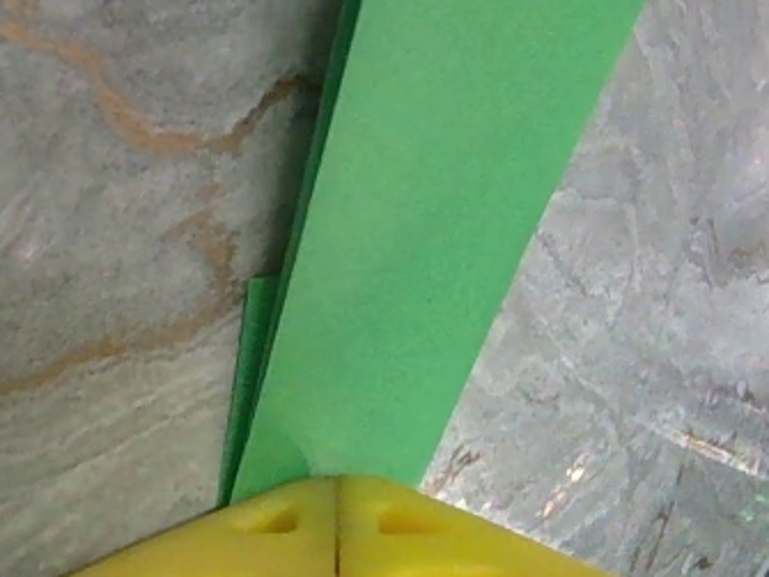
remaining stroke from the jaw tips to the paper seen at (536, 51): 24 mm
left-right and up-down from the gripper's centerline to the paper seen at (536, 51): 22 mm right, 44 mm up
